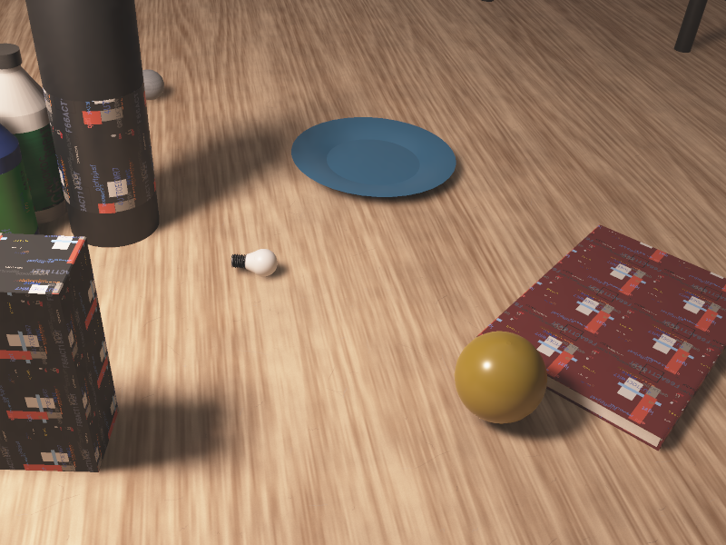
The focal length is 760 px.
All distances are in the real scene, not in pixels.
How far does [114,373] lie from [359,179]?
0.38m

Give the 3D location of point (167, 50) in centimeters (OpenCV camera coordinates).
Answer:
(-30.1, -34.1, 116.4)

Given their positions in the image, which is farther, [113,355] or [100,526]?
[113,355]

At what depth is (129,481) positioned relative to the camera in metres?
0.53

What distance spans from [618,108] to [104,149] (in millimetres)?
745

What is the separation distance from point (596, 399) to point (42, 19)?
54.5 centimetres

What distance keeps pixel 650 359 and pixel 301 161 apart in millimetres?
447

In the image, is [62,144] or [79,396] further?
[62,144]

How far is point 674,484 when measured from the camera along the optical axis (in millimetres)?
562

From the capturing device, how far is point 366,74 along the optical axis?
44.95 inches

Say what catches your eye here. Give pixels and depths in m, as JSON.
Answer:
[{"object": "plate", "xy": [373, 156], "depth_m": 0.928}, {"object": "book", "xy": [623, 331], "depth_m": 0.677}, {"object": "ball", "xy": [152, 84], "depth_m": 0.996}]

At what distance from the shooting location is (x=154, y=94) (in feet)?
3.29

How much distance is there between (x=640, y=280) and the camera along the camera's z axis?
74.1 cm

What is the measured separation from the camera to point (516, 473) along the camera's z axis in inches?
22.07

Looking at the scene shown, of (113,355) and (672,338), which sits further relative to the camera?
(672,338)

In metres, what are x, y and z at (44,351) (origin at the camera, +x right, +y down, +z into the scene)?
(-0.195, 0.048, 0.465)

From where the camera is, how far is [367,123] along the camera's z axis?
0.98 m

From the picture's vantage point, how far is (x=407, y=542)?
0.51 m
